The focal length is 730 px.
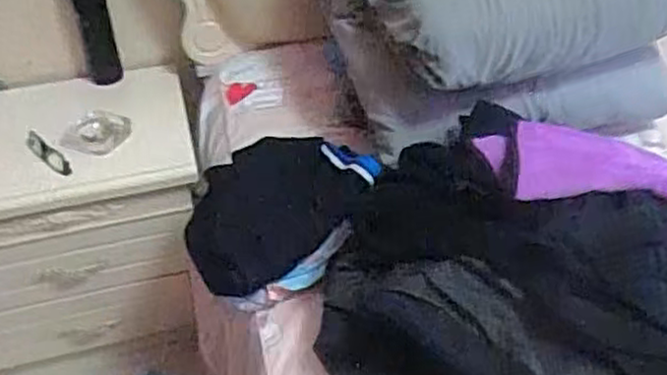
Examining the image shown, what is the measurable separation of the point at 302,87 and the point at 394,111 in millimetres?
309

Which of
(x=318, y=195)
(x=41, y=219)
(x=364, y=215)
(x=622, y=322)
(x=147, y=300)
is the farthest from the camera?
(x=147, y=300)

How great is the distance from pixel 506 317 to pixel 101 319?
86.6 centimetres

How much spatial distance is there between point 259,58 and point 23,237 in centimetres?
51.9

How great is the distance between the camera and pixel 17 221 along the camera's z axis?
122.9cm

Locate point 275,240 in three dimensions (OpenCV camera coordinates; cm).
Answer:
(-8.5, 7.8, 108.5)

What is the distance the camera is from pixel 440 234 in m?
0.833

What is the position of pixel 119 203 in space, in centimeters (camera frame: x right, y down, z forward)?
(-36.1, 2.6, 123.6)

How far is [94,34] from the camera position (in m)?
1.485

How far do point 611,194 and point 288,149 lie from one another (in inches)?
19.97

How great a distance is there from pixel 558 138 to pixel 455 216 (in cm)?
15.4

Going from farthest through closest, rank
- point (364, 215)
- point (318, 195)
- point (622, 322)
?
point (318, 195)
point (364, 215)
point (622, 322)

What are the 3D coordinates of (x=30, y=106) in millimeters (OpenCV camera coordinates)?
(-584, -156, 1408)

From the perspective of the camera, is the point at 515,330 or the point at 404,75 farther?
the point at 404,75

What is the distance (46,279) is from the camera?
51.64 inches

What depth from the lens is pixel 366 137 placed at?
1135 mm

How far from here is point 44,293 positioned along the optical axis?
4.354ft

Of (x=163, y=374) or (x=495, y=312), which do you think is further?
(x=163, y=374)

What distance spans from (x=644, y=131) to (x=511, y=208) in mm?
505

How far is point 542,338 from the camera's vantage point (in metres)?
0.774

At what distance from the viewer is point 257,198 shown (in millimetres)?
1126

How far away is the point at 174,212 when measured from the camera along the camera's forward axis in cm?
128.0

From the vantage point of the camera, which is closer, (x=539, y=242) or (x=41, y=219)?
(x=539, y=242)
